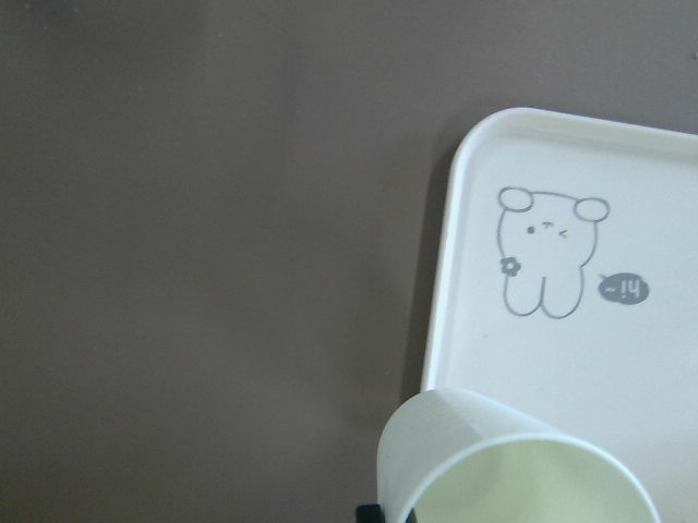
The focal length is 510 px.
> What's the straight distance from the point at (274,32) over to the point at (443,253)?
1. 5.4 inches 2. 3.7 inches
1.
> What's the straight distance from the point at (148,122) over to the point at (20,483)?
1. 4.2 inches 2. 7.2 inches 3. 20.8 inches 4. 12.2 inches
2.
> What's the straight distance from the point at (400,319) over to the point at (410,40)?
1. 18.4 inches 2. 10.1 inches 3. 5.5 inches 4. 33.7 inches
3.
> Is it more than 4 inches from the camera to the point at (274,32)?
1. Yes 2. No
1.
